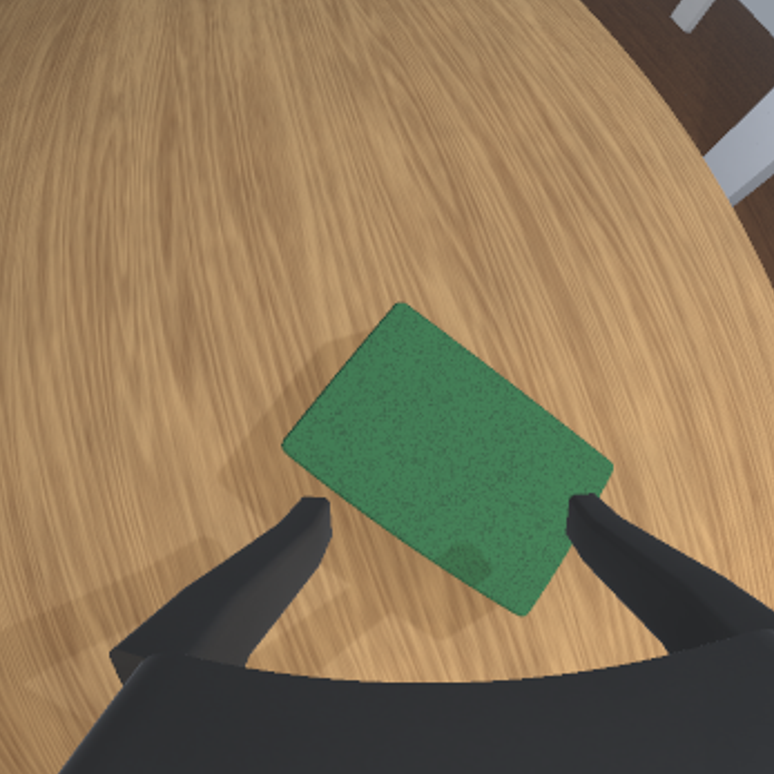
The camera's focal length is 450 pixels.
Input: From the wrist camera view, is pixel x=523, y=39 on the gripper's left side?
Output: no
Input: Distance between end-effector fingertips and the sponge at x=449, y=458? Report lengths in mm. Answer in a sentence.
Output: The distance separating the sponge at x=449, y=458 from the fingertips is 28 mm.
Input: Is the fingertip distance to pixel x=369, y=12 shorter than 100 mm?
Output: no
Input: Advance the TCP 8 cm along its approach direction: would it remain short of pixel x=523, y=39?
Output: yes
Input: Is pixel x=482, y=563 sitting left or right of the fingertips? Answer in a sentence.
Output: Aligning the TCP with pixel x=482, y=563 requires a shift to the right.
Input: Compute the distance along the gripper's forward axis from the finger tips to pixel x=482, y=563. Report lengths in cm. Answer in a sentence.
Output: The fingertips would come level with pixel x=482, y=563 after a forward move of 1.2 cm.
